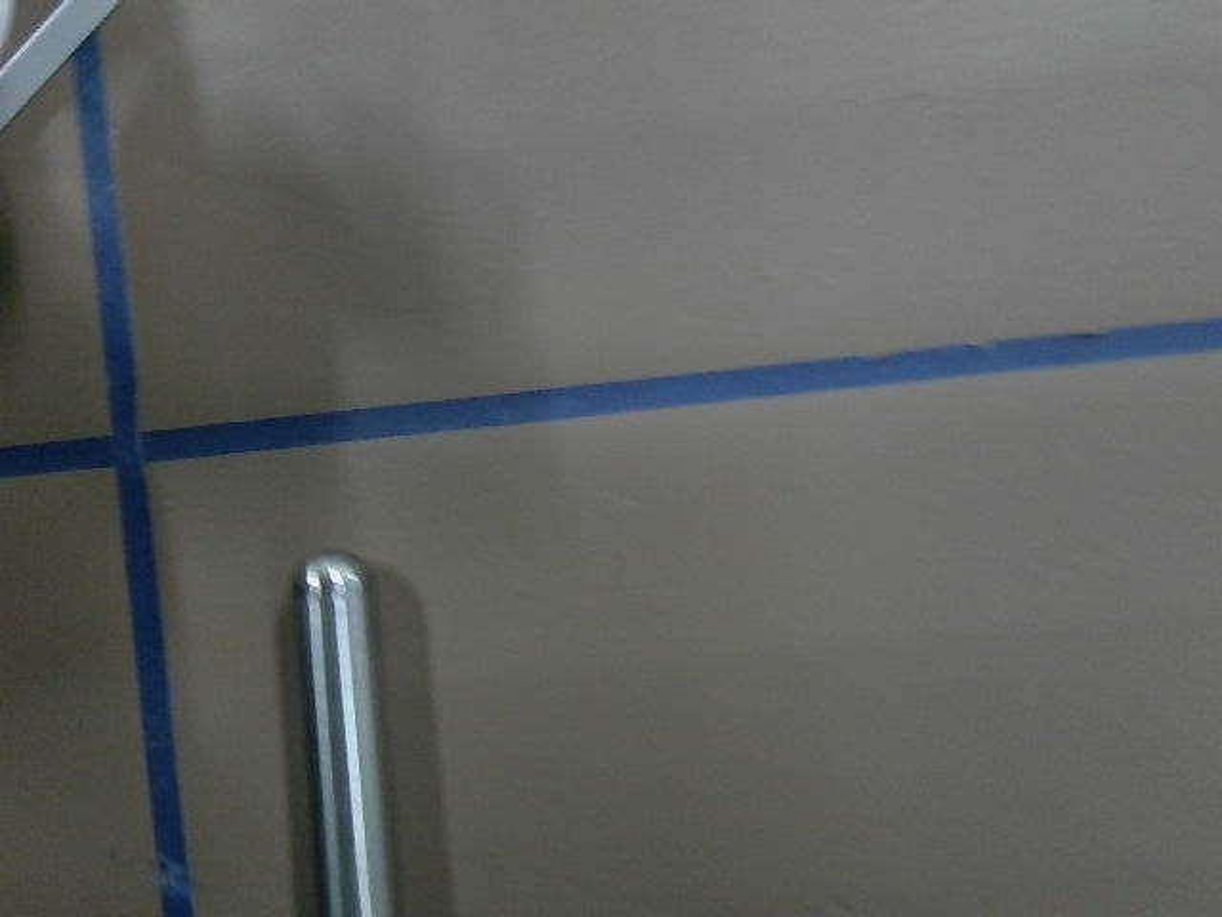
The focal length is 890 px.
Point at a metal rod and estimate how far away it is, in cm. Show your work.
Pixel: (333, 593)
Edge pixels: (315, 738), (375, 734)
Size in pixels = sqrt((375 - 315)**2 + (738 - 734)**2) = 60 px
True size ~ 1.8 cm
Depth = focal length * true size / size in pixels = 890 * 1.8 / 60 = 26.7 cm
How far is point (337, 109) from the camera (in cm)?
27.7
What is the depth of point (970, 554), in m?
0.27
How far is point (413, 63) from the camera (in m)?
0.28
